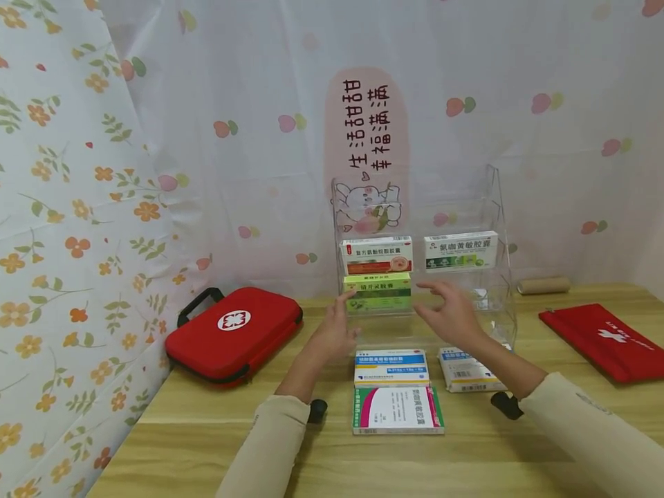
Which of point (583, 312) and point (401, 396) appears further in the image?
point (583, 312)

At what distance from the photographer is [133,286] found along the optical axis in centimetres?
58.7

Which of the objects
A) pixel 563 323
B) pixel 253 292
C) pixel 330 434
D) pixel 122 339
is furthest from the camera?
pixel 253 292

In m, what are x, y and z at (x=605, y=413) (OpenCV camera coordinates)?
(0.289, 0.193, 0.333)

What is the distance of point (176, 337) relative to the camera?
25.56 inches

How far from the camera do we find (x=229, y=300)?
75.4cm

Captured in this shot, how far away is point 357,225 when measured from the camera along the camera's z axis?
704 millimetres

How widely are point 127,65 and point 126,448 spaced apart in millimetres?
640

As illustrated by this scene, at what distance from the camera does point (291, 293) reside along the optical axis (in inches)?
31.98

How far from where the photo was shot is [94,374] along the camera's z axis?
502 millimetres

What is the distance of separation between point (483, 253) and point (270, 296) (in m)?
0.459

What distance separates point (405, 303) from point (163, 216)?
0.489 meters

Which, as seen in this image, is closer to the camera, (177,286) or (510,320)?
(510,320)

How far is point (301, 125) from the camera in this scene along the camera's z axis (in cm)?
59.9

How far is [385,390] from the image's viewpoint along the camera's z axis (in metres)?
0.520

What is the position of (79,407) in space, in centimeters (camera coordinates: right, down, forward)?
(-35.9, 25.0, 47.3)

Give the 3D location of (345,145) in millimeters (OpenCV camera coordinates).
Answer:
(26, -218, 618)

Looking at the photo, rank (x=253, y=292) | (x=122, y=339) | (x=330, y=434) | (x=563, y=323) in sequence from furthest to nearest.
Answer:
(x=253, y=292), (x=563, y=323), (x=122, y=339), (x=330, y=434)

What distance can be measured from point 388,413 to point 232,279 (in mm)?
490

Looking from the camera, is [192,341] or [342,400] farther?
[192,341]

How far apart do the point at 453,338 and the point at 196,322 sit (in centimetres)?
51.5

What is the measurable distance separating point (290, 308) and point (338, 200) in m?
0.273

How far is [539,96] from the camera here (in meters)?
0.546
